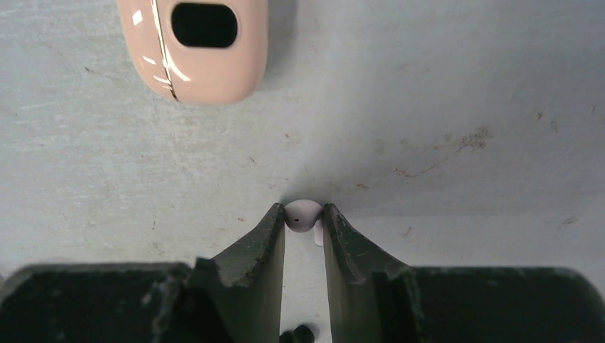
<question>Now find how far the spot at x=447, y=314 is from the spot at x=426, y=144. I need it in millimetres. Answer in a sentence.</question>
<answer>The spot at x=447, y=314 lies at a distance from the spot at x=426, y=144 of about 109 mm.</answer>
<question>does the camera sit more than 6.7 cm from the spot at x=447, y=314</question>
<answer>no</answer>
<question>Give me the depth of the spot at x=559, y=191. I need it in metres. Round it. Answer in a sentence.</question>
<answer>The spot at x=559, y=191 is at a depth of 0.14 m.</answer>
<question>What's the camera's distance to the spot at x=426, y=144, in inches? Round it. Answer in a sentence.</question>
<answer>From where the picture was taken, the spot at x=426, y=144 is about 5 in away.</answer>
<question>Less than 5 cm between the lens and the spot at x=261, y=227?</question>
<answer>no</answer>
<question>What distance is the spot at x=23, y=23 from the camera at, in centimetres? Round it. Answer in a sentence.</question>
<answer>The spot at x=23, y=23 is at a depth of 11 cm.</answer>
